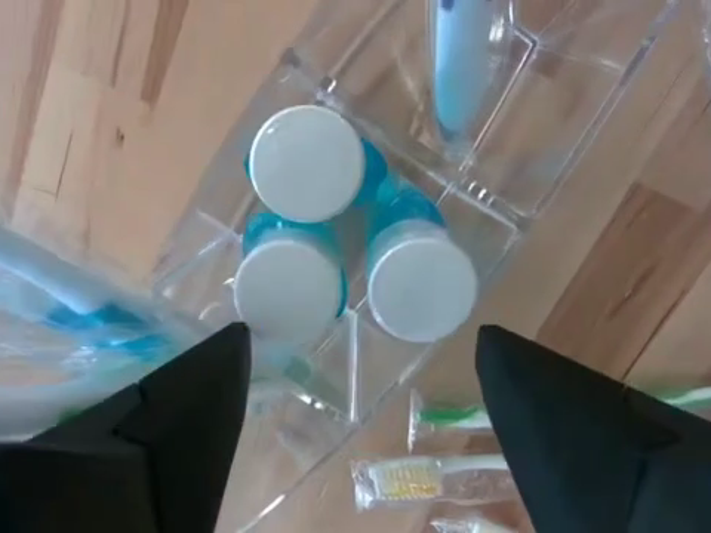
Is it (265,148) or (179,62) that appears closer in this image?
(265,148)

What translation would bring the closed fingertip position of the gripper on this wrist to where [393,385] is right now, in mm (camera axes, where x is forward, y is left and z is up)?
(102, -14, -32)

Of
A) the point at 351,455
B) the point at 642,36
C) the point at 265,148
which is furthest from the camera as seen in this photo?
the point at 351,455

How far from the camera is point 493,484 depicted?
0.22 meters

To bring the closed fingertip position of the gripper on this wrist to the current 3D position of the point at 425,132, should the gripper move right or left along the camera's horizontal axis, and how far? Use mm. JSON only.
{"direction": "right", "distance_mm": 24}

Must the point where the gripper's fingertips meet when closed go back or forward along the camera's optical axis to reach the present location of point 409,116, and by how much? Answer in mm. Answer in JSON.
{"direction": "forward", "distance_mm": 71}

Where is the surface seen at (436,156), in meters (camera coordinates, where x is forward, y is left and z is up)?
(0.185, -0.030, 0.042)

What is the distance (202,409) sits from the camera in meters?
0.07

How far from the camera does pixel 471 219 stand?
19.2cm

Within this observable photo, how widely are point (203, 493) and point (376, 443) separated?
0.15m

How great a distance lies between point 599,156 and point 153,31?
0.565ft

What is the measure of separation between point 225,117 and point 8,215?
4.10 inches

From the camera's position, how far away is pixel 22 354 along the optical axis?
8.22 inches

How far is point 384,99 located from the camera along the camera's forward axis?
18.0 centimetres

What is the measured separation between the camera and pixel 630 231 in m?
0.19

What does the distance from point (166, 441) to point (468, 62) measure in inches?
6.45

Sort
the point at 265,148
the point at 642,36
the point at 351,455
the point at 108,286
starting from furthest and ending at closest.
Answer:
the point at 351,455 > the point at 108,286 > the point at 642,36 > the point at 265,148

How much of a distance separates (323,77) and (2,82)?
0.13 m

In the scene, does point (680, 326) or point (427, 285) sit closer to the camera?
point (427, 285)

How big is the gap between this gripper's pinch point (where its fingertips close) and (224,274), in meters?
0.11

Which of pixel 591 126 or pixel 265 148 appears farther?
pixel 591 126

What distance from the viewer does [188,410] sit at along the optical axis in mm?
68

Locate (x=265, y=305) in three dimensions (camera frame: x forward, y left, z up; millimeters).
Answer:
(101, 19, -8)

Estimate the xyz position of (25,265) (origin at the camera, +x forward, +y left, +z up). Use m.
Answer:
(0.197, 0.143, 0.000)

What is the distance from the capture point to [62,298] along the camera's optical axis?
20.1 cm

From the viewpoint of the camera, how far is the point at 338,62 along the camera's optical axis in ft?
0.58

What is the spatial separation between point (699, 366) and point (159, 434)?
8.86 inches
